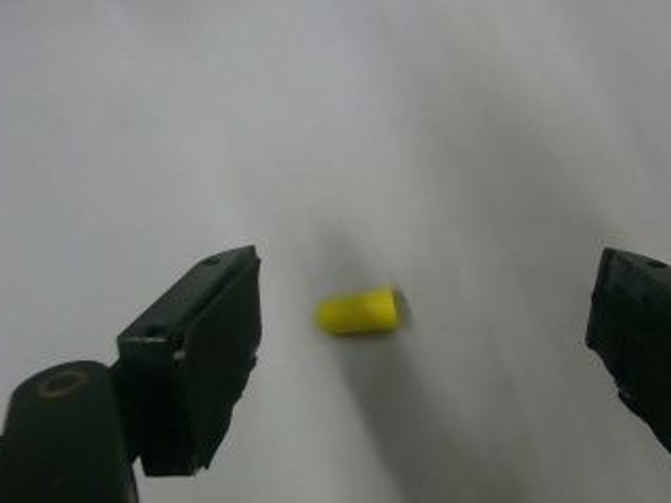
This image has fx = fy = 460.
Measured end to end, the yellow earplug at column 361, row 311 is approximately 24 millimeters.
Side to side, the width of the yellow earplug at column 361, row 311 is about 11 millimeters.
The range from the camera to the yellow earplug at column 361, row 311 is 132 millimeters.
